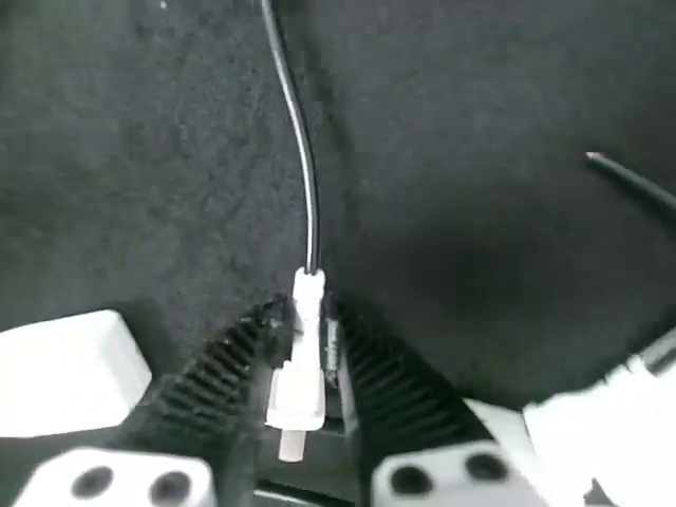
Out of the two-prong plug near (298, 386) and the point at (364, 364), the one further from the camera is the two-prong plug near (298, 386).
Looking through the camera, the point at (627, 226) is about 13 cm away.
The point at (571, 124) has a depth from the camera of 12 cm.
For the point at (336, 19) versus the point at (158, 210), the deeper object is the point at (158, 210).
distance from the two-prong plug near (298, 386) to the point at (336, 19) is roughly 9 cm
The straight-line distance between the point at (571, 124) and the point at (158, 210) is 11 cm.
